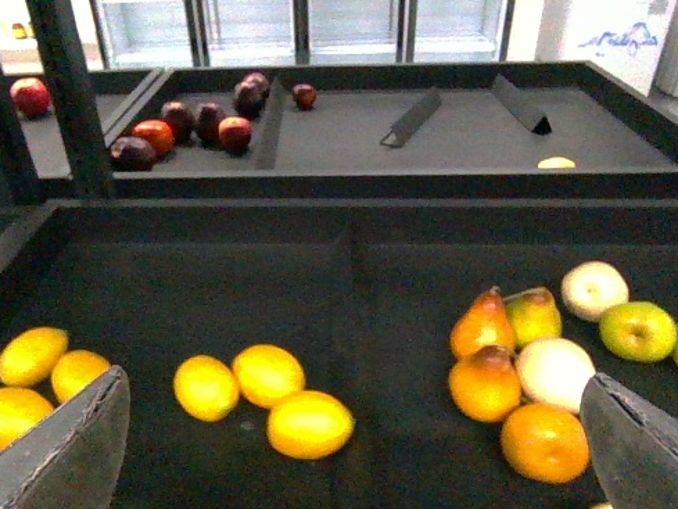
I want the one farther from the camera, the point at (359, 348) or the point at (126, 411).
The point at (359, 348)
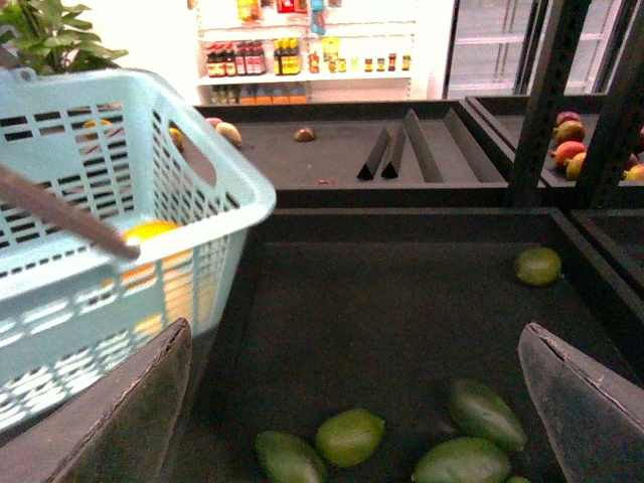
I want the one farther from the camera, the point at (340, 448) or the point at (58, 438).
The point at (340, 448)
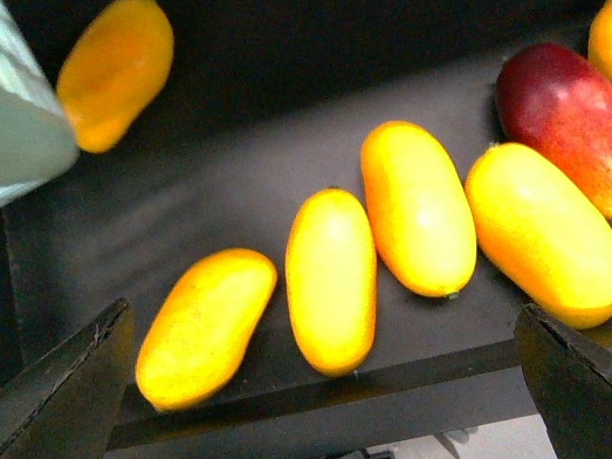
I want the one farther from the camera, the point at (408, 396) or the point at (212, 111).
The point at (212, 111)
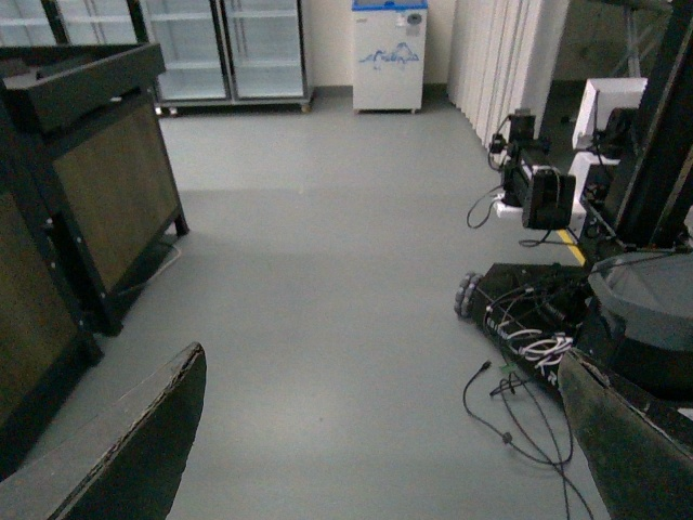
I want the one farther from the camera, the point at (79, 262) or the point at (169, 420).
The point at (79, 262)
